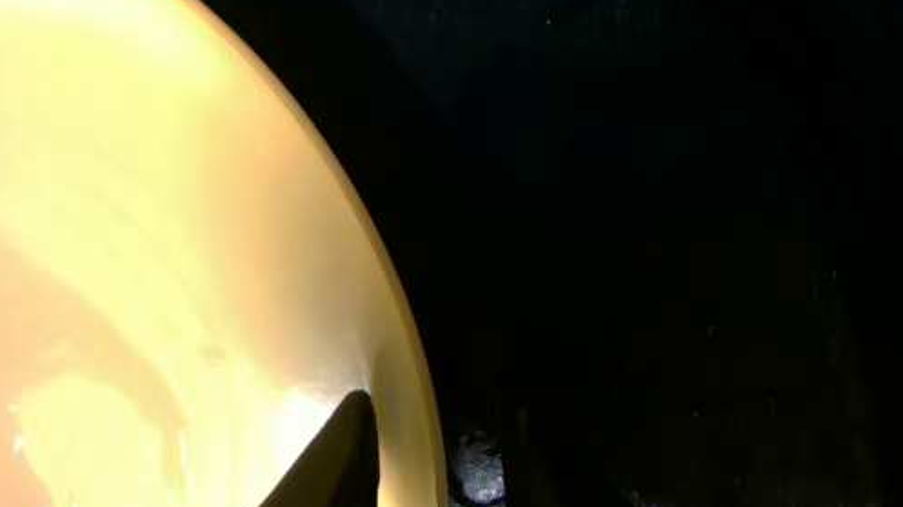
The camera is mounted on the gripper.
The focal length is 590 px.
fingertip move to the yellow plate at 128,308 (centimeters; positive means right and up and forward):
(-5.5, 1.0, 2.1)
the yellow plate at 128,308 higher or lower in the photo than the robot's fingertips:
higher
